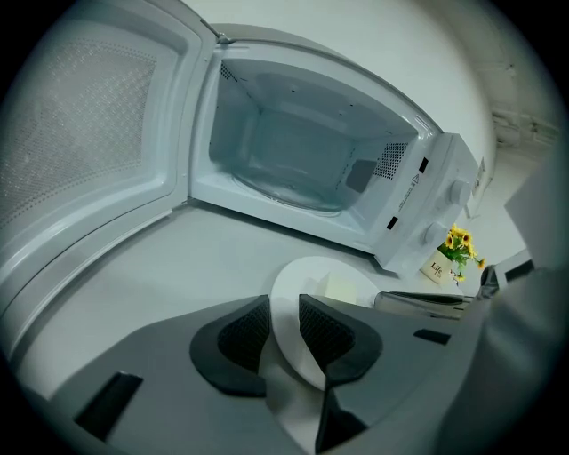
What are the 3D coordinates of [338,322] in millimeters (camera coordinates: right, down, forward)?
(30, 52, 63)

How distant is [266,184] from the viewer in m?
0.251

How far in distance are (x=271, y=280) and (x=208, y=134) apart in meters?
0.219

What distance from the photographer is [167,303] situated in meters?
0.084

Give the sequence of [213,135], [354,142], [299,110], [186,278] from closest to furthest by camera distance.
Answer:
[186,278], [213,135], [299,110], [354,142]

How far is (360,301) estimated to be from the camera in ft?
0.476

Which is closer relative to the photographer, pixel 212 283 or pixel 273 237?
pixel 212 283

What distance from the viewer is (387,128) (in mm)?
165

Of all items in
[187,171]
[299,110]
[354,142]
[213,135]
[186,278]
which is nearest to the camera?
[186,278]

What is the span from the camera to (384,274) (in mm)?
213

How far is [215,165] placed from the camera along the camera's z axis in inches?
8.58

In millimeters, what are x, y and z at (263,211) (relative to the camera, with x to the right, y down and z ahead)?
(-31, -27, 194)

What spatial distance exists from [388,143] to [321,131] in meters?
0.213

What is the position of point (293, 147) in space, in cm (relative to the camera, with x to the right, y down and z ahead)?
(2.7, -24.8, 36.4)

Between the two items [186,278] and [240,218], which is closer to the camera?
[186,278]

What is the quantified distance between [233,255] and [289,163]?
1.125ft

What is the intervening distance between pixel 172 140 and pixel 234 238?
145mm

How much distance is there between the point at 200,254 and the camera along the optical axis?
0.448 feet

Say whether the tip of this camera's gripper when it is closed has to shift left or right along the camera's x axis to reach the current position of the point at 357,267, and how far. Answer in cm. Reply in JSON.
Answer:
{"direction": "right", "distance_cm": 11.6}

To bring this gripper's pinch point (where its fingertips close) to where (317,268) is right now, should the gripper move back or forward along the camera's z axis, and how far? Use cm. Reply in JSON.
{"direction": "forward", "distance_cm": 4.5}

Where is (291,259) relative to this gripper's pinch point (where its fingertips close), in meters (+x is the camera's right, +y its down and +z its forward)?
(0.000, -0.013, 0.066)

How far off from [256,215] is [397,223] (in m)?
0.226

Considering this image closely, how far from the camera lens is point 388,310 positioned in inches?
4.95

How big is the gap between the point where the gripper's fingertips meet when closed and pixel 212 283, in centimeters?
7.9

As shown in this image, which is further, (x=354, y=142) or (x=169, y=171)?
(x=354, y=142)

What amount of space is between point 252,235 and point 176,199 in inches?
4.78

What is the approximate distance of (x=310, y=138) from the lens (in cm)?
34.6
